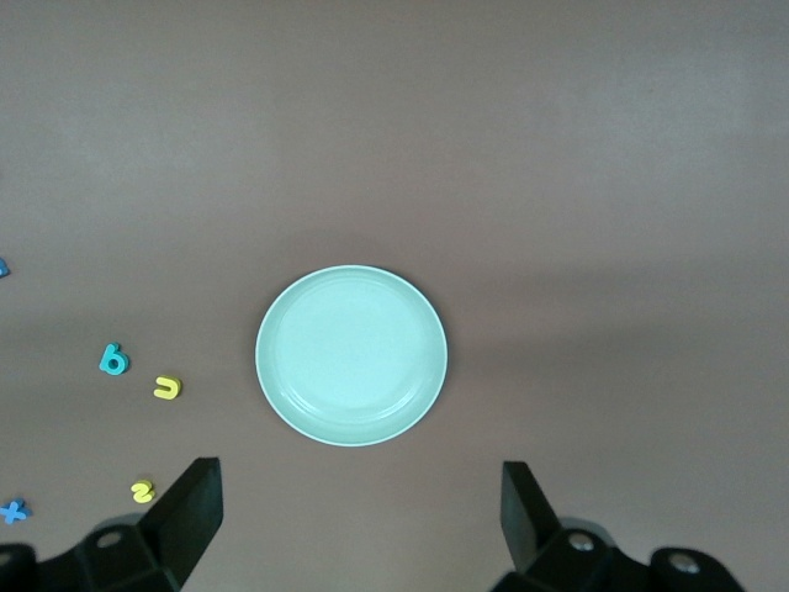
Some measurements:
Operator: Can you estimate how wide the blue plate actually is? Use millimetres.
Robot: 199 millimetres
